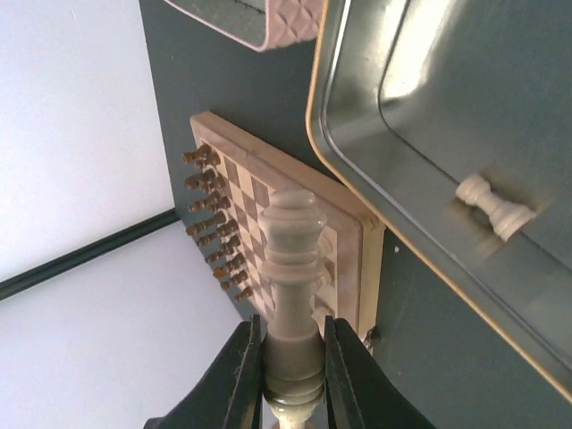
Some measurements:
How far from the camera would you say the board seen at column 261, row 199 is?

around 34.1 centimetres

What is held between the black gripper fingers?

A pale chess piece

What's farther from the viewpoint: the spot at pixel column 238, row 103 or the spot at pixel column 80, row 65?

the spot at pixel column 80, row 65

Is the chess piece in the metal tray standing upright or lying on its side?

It is lying on its side.

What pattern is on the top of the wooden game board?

Checkered light and dark squares

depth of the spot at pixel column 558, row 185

around 14.1 centimetres

